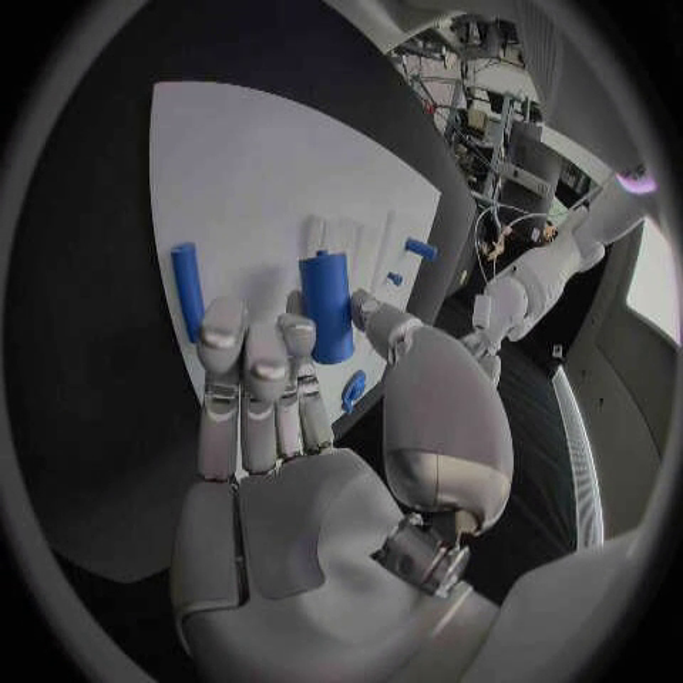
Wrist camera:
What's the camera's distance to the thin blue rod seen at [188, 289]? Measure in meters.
0.09
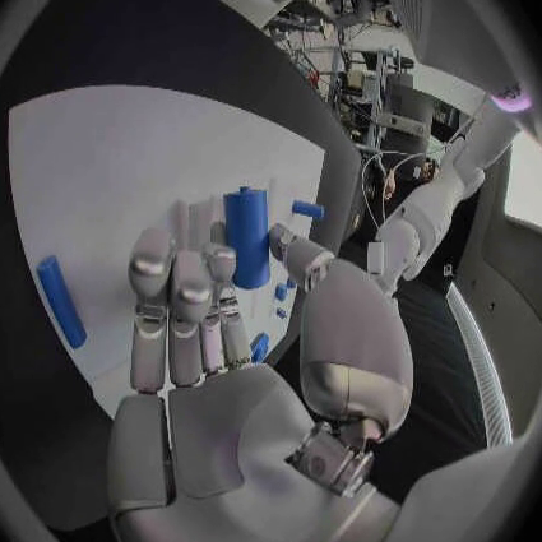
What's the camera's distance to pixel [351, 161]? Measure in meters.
0.46
